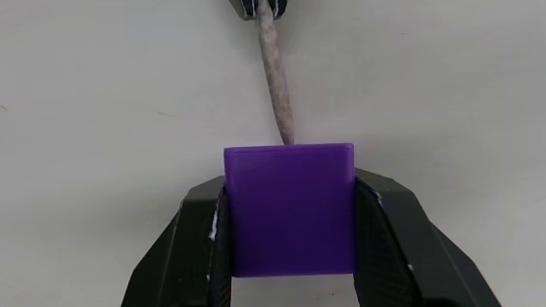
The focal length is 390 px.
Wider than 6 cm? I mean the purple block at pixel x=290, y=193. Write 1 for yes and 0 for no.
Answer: 0
